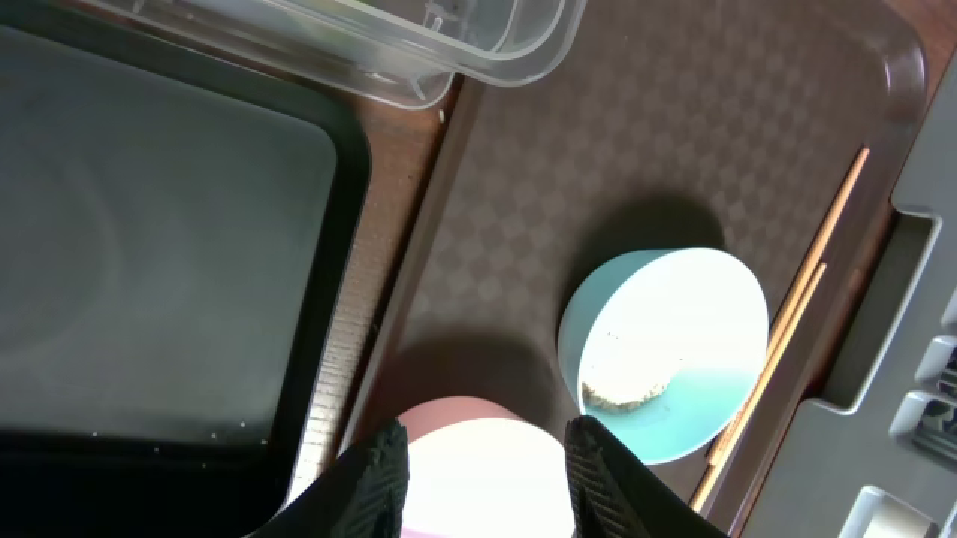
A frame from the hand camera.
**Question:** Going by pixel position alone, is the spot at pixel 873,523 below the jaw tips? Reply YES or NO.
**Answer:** YES

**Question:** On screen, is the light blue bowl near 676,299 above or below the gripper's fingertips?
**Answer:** above

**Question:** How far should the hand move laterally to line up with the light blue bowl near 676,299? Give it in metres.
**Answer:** right: 0.114 metres

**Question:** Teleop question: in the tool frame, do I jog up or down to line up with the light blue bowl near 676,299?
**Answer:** down

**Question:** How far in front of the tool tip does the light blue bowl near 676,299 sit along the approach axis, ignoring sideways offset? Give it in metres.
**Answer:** 0.177 metres

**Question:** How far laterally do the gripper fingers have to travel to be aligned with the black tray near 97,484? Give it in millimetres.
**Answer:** left: 166 millimetres

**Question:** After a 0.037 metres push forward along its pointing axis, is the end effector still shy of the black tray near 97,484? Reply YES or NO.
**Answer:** YES

